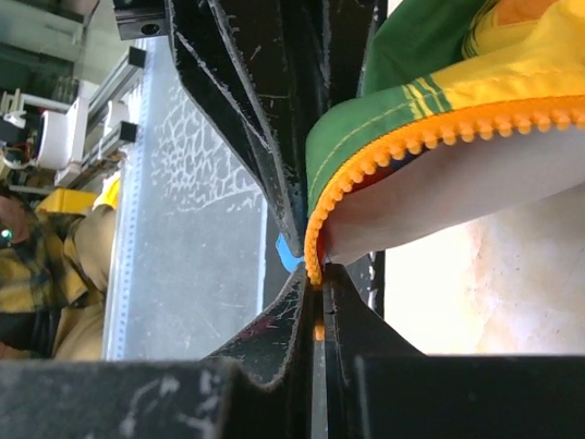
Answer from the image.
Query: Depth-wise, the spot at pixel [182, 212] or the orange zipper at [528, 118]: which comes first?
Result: orange zipper at [528, 118]
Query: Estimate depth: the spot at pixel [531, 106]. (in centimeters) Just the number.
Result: 8.6
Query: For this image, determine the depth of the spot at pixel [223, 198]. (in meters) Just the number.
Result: 0.442
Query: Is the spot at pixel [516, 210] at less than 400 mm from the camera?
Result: yes
